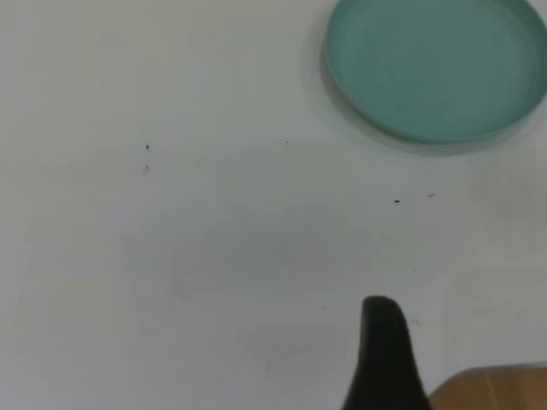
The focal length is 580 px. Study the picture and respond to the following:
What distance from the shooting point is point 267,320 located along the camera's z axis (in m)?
0.42

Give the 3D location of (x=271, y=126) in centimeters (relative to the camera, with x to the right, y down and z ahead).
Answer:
(-0.2, -6.7, 49.7)

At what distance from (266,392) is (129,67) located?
30.6 centimetres

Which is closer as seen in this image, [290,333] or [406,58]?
[290,333]

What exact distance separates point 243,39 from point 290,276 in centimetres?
23.2

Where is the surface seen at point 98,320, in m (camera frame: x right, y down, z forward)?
(-0.126, 0.084, 0.428)

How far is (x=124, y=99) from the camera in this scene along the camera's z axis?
511mm

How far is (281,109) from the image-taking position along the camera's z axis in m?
0.50

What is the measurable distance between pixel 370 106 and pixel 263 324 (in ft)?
0.69

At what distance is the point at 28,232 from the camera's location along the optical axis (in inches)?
18.07

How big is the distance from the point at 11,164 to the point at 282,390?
28.3 cm

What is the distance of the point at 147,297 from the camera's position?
1.425 ft

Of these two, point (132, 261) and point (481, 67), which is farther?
point (481, 67)

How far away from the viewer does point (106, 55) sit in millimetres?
531

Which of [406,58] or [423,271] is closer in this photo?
[423,271]

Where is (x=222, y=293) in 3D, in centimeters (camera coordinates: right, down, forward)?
(-3.7, 6.6, 43.4)

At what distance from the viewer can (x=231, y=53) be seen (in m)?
0.53

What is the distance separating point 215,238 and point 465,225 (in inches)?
7.68

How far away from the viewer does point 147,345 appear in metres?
0.42

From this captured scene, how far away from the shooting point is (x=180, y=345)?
1.374ft

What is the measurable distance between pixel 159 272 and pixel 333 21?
0.883 ft
